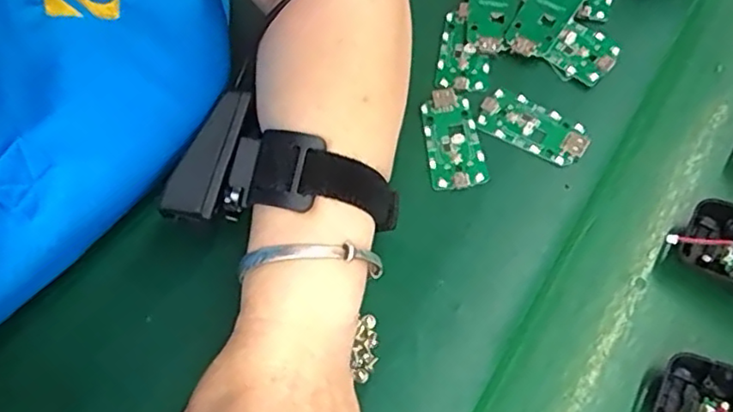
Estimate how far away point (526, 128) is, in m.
0.357
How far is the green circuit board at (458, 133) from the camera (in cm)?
36.4
